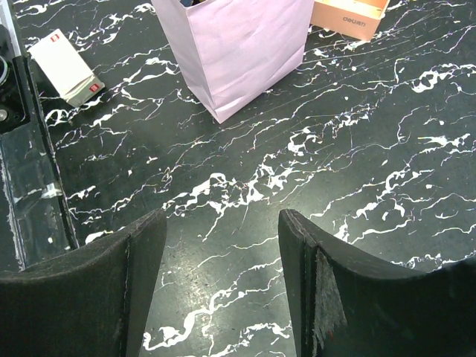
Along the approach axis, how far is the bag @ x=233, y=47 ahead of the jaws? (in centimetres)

18.8 centimetres.

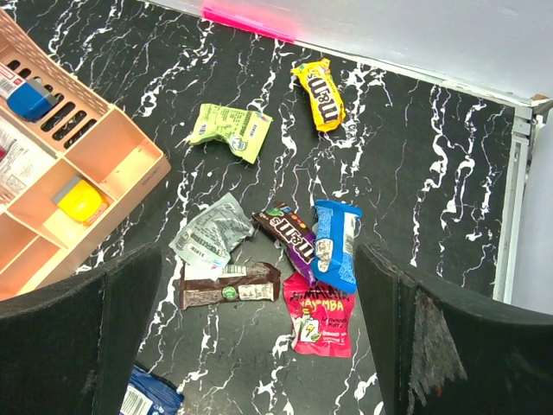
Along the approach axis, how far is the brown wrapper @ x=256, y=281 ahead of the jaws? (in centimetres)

10.8 centimetres.

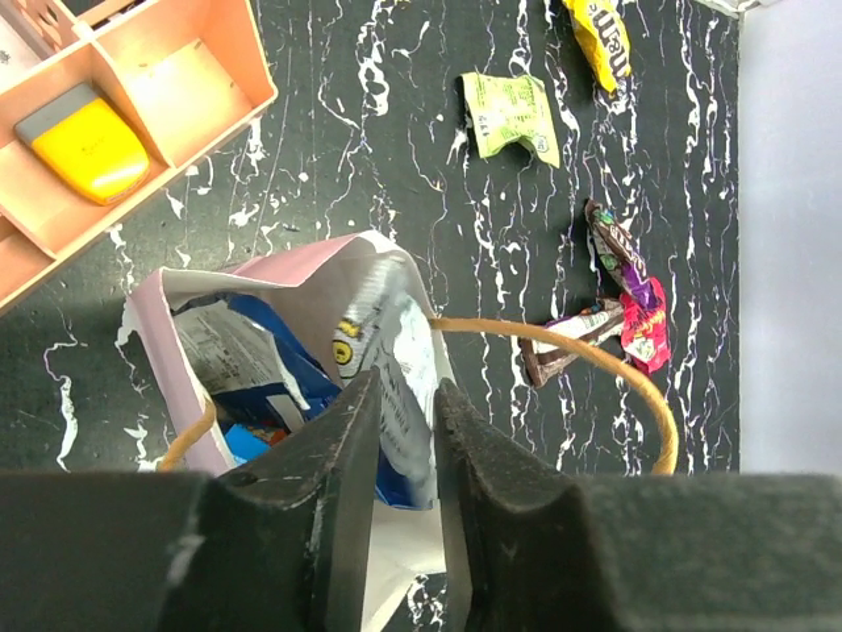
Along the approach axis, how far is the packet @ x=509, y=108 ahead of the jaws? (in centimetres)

34.7 centimetres.

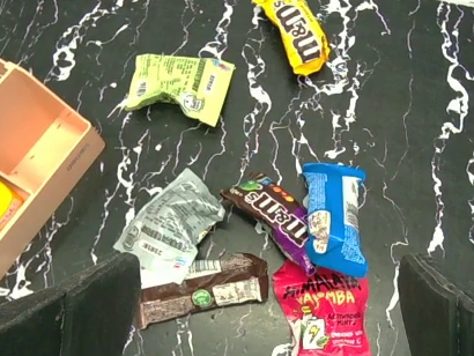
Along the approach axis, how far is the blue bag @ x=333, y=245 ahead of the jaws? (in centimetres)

14.1 centimetres.

